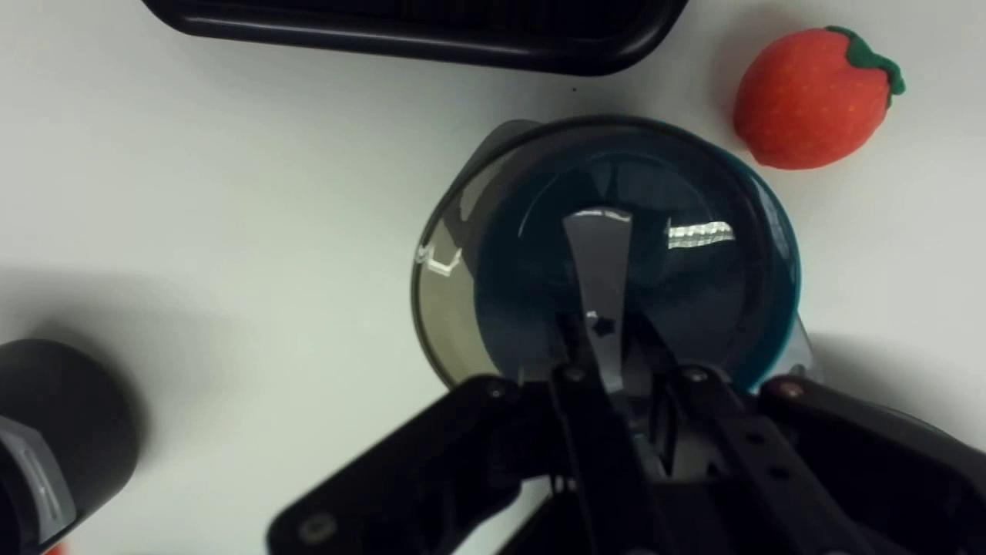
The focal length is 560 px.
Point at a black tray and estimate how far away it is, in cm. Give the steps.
Location: (416, 42)
Edges: (212, 38), (664, 38)
Size in pixels = 664 − 212 = 452 px
Real size ≈ 20.0 cm
Depth = focal length × real size / size in pixels = 560 × 20.0 / 452 = 24.8 cm
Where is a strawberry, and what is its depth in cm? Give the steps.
Location: (813, 101)
Edges: (754, 58), (865, 142)
Size in pixels = √((865 − 754)² + (142 − 58)²) = 139 px
Real size ≈ 5.2 cm
Depth = focal length × real size / size in pixels = 560 × 5.2 / 139 = 20.9 cm
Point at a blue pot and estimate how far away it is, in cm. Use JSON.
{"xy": [790, 308], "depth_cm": 18.0}
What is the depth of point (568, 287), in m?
0.18
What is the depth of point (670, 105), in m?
0.26
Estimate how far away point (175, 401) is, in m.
0.34
